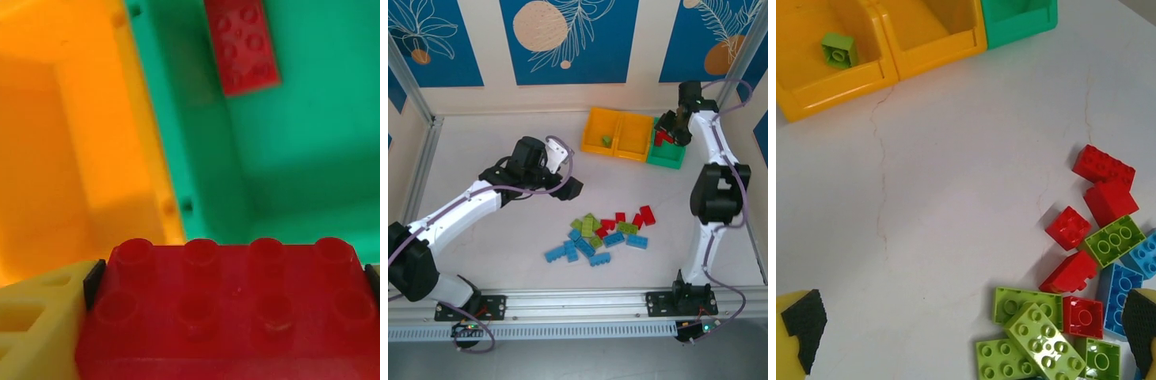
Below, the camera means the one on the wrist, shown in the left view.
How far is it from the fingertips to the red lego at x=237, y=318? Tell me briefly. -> Around 0.023 m to the red lego at x=237, y=318.
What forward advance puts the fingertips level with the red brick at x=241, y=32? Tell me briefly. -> 0.151 m ahead.
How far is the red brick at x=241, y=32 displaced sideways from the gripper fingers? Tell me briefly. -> Something like 0.003 m right.
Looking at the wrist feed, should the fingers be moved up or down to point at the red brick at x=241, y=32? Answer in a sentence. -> Shift up.
